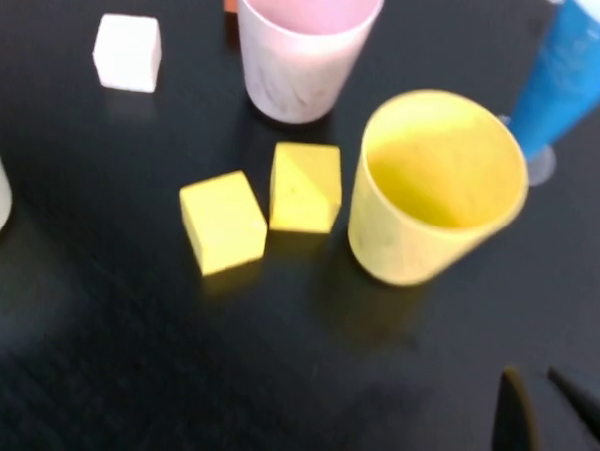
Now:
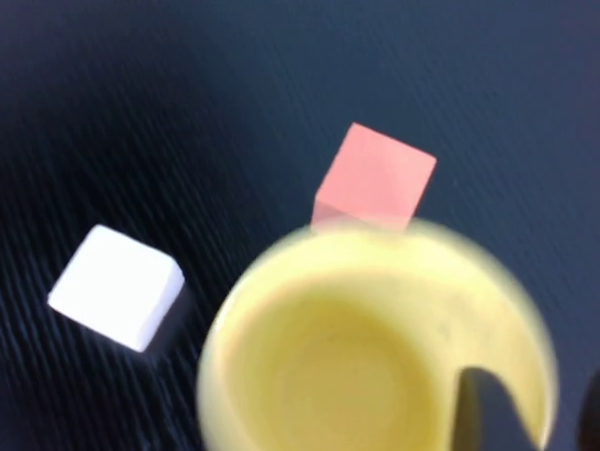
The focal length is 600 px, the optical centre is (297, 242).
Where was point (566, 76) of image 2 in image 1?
out of view
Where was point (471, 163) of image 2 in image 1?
out of view
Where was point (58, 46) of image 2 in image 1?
out of view
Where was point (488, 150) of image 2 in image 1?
out of view
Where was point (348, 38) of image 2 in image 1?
out of view
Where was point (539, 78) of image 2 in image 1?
out of view
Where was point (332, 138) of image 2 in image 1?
out of view
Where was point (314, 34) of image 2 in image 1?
out of view
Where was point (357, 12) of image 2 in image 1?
out of view
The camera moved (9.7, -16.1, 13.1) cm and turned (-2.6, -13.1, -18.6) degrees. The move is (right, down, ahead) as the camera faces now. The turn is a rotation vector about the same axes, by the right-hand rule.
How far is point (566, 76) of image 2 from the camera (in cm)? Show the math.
Match in image 1: out of view, so can't triangulate
Depth by eye ≈ 33.5 cm
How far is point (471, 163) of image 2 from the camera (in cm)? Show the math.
Match in image 1: out of view, so can't triangulate
Depth by eye ≈ 31.0 cm
